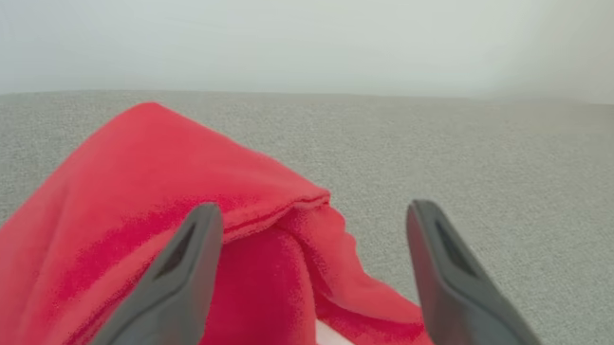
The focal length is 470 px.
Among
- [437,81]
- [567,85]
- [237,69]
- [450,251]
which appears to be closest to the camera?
[450,251]

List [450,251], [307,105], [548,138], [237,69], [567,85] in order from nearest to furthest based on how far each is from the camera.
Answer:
[450,251] → [307,105] → [548,138] → [237,69] → [567,85]

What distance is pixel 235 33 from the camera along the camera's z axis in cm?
51.6

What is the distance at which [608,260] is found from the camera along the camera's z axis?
368 mm

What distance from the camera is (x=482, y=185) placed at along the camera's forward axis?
0.397m

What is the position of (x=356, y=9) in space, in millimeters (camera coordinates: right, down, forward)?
(55, -180, 537)

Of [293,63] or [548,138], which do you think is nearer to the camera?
[548,138]

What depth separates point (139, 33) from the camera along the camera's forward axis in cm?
48.4

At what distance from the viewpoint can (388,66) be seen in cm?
60.8

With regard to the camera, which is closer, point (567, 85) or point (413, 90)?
point (413, 90)

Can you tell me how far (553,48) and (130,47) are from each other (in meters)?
0.556

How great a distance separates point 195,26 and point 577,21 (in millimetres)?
501

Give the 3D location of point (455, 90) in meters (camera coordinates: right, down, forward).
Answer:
(0.206, -0.112, 0.666)

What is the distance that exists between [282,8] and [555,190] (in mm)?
323

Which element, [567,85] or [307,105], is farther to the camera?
[567,85]

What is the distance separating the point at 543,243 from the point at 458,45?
0.333m

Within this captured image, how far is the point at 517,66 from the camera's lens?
676mm

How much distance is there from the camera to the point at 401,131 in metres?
0.422

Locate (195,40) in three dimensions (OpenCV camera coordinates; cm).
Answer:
(-11.9, -14.1, 50.7)

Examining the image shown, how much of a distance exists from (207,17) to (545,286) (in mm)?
396

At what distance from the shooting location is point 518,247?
351mm

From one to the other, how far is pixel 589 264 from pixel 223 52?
0.405 m

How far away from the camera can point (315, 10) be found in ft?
1.719
